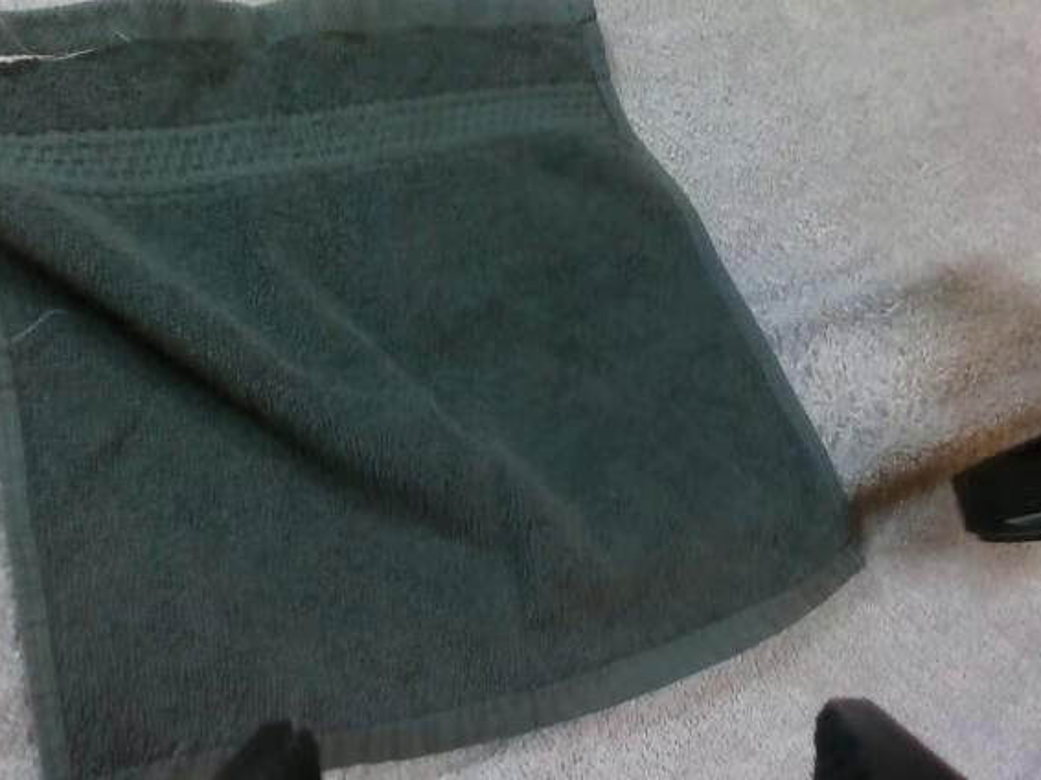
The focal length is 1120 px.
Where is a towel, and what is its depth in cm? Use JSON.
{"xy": [407, 440], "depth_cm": 30.4}
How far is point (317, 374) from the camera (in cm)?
30.1
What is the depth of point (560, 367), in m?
0.35
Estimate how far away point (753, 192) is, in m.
0.38
